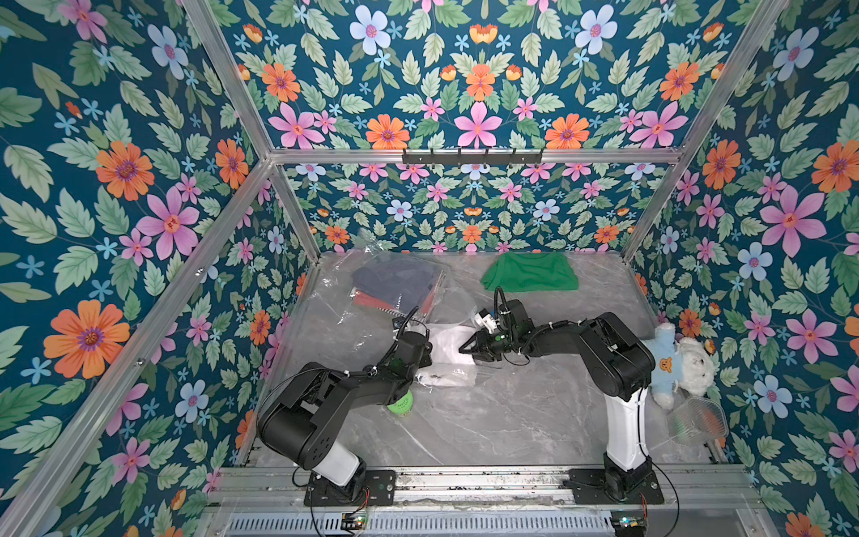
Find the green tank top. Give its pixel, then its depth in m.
(511, 274), 1.131 m
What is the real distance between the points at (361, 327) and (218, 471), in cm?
48.0
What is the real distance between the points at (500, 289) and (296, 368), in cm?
62.2
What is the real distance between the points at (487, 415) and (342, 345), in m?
0.47
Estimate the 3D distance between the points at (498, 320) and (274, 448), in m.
0.63
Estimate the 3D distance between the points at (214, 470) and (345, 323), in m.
0.46
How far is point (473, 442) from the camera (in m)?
0.82
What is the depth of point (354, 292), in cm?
104.4
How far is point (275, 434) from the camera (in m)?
0.45
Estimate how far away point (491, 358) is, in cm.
90.1
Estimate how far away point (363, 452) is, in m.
0.80
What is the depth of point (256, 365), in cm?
93.1
